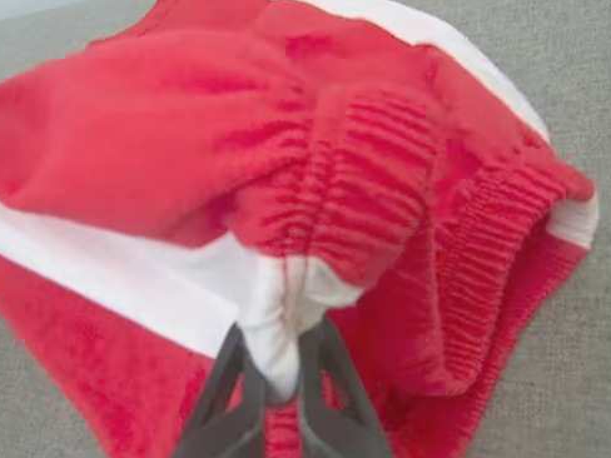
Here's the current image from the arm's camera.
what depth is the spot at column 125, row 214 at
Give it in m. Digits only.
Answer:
0.092
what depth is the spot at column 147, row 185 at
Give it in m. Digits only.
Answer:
0.091
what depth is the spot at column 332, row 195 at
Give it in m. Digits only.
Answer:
0.086
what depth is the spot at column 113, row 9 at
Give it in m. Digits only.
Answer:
0.379
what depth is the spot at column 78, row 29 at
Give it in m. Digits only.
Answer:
0.375
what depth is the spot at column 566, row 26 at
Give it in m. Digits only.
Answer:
0.224
